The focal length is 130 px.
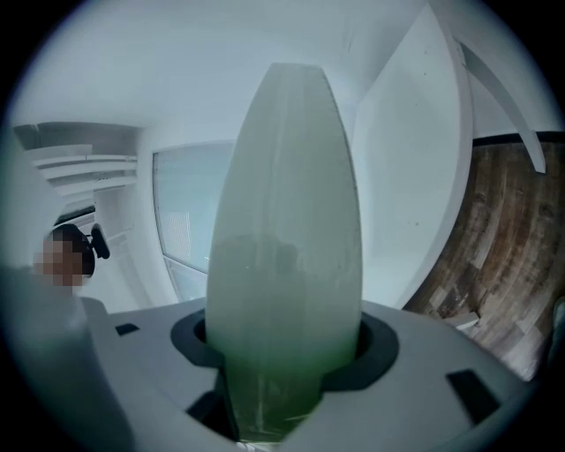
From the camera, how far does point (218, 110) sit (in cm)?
63.7

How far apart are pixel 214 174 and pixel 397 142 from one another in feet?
3.192

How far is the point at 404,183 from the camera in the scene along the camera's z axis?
0.189 metres

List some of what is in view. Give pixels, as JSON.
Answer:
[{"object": "folder", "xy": [287, 230]}]

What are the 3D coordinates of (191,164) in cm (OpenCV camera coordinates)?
(-70.8, -46.5, 82.9)

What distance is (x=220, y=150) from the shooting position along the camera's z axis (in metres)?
0.765

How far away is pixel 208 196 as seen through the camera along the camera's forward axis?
2.875ft

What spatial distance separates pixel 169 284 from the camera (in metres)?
1.364

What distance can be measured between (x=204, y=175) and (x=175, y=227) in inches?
24.63

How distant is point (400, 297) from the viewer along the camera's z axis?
0.167 m

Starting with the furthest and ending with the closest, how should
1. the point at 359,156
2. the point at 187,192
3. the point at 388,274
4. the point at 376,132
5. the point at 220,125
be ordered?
the point at 187,192 > the point at 220,125 > the point at 359,156 > the point at 376,132 > the point at 388,274

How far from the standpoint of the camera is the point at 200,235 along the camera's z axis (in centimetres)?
99.6

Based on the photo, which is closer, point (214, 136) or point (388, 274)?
point (388, 274)

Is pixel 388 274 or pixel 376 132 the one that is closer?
pixel 388 274

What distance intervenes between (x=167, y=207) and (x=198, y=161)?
1.932 feet

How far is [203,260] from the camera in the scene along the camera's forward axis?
108.3cm

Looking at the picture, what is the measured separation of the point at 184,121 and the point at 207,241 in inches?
38.38

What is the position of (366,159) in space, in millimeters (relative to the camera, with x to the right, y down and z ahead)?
(269, -220, 369)
